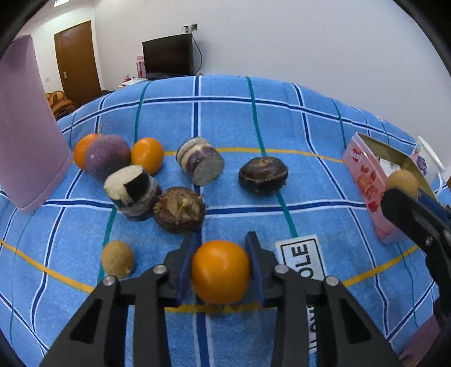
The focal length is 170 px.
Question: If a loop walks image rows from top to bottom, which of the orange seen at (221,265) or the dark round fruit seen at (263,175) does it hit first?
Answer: the dark round fruit

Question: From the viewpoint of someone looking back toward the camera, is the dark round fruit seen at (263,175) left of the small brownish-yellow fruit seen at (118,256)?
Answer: yes

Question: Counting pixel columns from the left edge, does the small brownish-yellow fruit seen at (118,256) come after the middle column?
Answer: no

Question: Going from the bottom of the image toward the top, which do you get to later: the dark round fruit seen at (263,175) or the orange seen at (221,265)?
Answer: the dark round fruit

